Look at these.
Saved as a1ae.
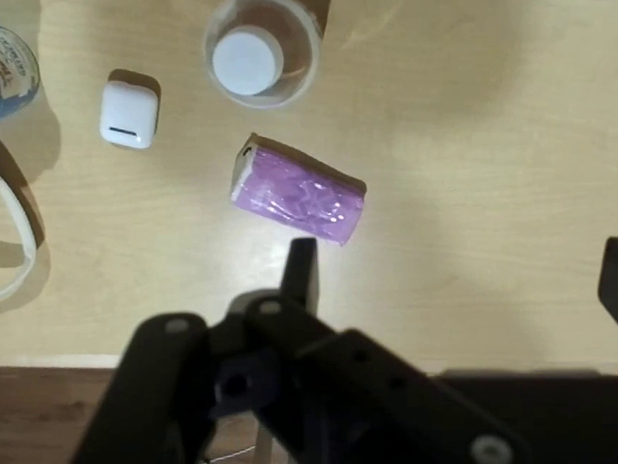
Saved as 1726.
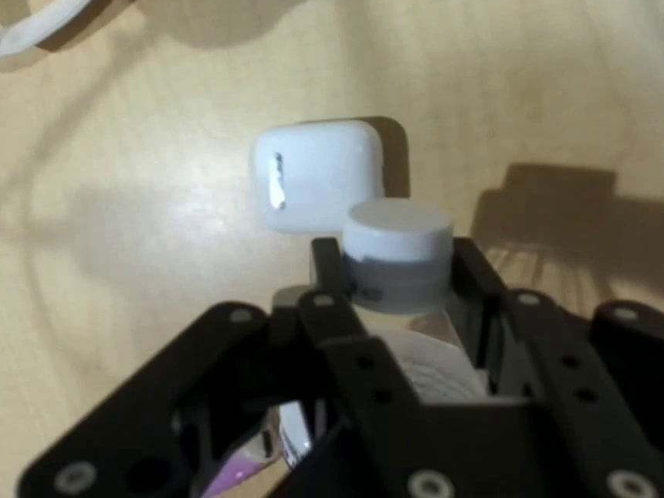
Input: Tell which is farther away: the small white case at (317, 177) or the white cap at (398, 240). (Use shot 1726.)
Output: small white case
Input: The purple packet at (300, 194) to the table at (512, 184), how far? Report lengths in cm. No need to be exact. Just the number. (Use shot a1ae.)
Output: 20
